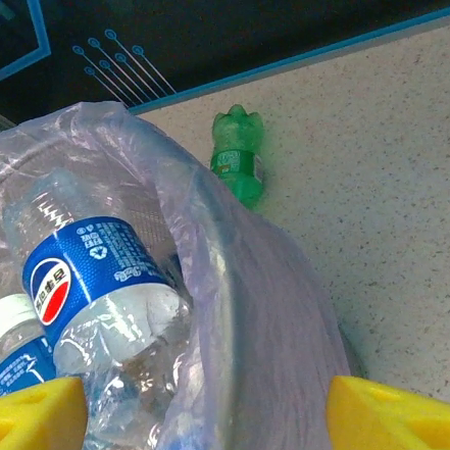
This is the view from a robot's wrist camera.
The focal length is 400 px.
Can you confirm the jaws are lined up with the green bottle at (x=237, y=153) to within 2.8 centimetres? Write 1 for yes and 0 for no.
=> 0
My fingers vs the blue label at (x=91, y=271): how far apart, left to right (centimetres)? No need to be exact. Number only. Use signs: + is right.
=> -4
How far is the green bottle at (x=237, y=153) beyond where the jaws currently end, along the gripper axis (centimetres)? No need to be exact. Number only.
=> 38
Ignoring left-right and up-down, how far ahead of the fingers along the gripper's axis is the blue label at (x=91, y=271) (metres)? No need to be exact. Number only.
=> 0.07
